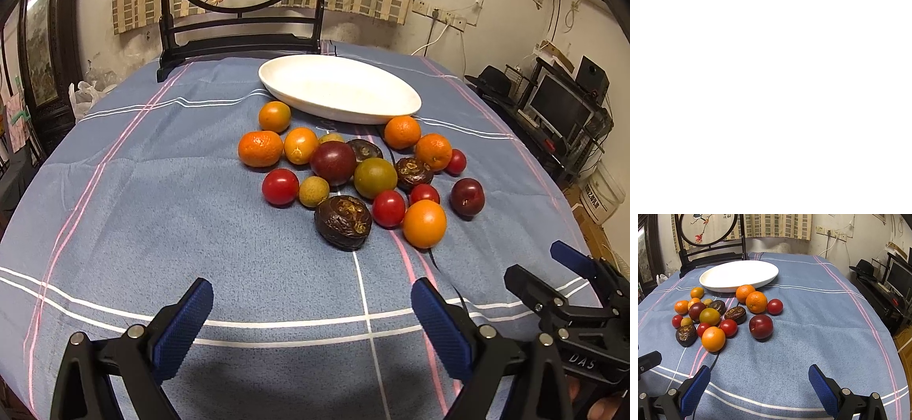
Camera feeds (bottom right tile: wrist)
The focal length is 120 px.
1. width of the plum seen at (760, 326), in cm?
The width of the plum seen at (760, 326) is 3.8 cm.
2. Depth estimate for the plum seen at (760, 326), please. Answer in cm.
Along the camera's viewing axis, the plum seen at (760, 326) is 18.1 cm out.
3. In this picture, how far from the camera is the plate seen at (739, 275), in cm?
The estimated depth of the plate seen at (739, 275) from the camera is 38.7 cm.
